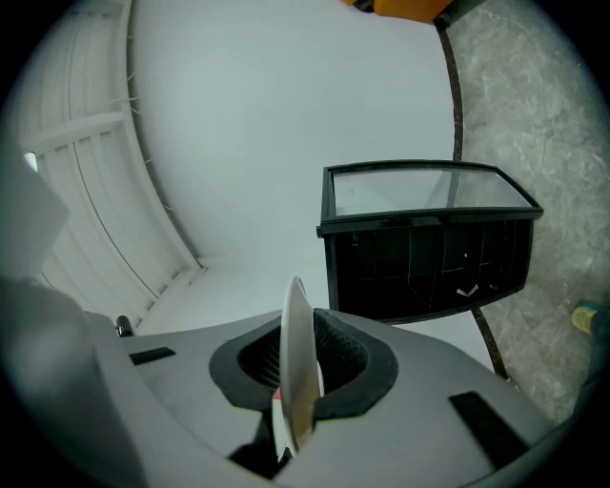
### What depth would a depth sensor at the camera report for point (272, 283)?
About 124.8cm

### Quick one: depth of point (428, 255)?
About 60.4cm

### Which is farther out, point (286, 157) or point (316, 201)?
Point (316, 201)

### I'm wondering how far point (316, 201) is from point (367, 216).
About 72.3cm

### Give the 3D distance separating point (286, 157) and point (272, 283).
About 102.4cm

